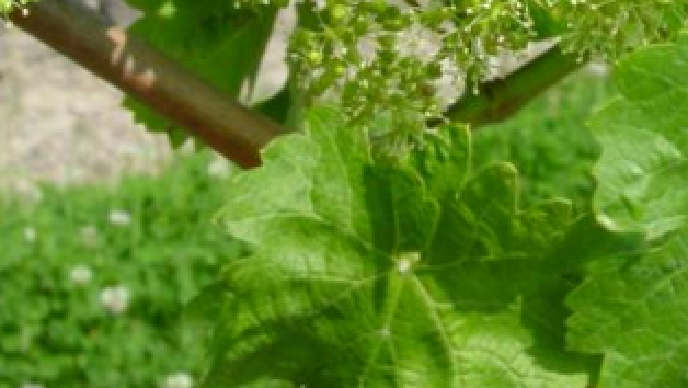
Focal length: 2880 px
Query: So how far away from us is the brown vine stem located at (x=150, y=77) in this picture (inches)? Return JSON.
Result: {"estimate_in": 25.5}
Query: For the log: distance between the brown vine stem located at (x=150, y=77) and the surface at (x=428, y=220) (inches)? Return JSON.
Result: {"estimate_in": 2.9}
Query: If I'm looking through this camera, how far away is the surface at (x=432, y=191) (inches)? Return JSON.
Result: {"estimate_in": 24.5}
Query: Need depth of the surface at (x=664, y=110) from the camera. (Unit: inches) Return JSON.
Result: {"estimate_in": 23.9}
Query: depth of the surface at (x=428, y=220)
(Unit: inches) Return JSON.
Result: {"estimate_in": 24.6}
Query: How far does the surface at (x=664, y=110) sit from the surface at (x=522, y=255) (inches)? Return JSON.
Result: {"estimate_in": 2.0}
